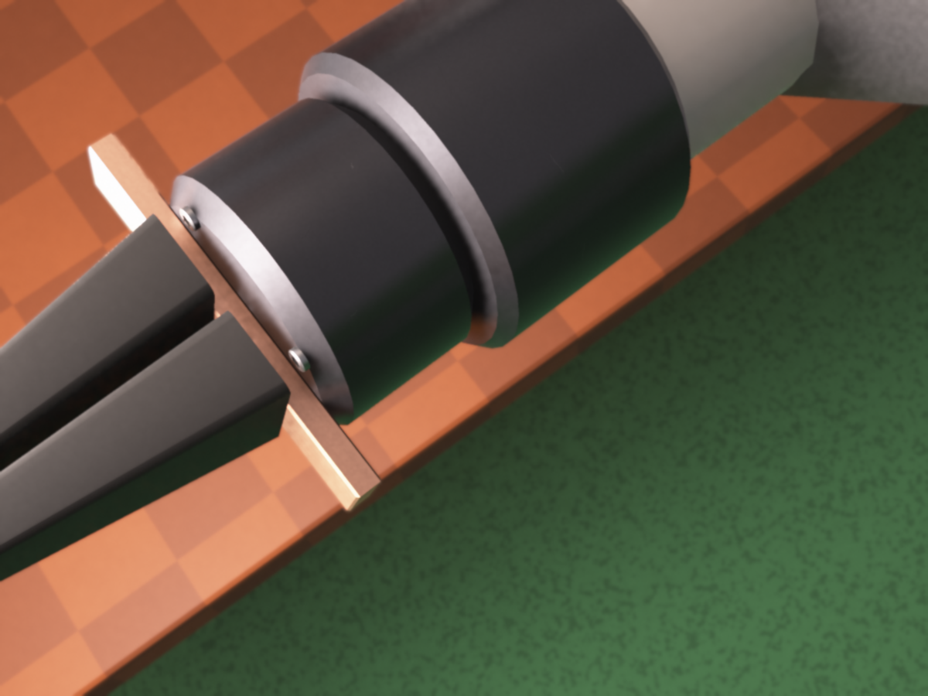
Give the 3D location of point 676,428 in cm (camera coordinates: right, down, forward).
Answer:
(21.5, 8.2, 126.3)

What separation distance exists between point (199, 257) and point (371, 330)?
39 millimetres

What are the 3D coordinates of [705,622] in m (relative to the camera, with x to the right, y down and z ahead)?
(0.232, 0.264, 1.195)

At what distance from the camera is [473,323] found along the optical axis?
0.864 feet

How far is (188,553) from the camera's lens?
0.583 metres

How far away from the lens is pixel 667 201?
0.858ft

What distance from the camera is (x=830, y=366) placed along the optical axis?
4.177 ft

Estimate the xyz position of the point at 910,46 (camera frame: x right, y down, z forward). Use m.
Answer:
(0.100, -0.068, 0.280)

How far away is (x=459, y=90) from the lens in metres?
0.234

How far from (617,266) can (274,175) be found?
402 millimetres

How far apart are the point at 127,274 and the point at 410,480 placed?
1047mm

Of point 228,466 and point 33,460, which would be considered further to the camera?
point 228,466

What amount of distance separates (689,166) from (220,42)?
475 mm

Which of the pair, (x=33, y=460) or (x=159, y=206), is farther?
(x=159, y=206)

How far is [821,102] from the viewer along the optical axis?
2.098 ft

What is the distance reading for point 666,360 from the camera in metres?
1.288

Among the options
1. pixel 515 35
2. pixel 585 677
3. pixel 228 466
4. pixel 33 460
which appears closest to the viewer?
pixel 33 460

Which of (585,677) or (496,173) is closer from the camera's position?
(496,173)

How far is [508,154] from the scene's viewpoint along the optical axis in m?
0.233

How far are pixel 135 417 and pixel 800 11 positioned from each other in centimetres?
16.6

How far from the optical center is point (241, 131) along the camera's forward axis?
659mm

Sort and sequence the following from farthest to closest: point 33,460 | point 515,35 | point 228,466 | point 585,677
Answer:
point 585,677 → point 228,466 → point 515,35 → point 33,460

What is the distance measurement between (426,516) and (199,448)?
40.70 inches
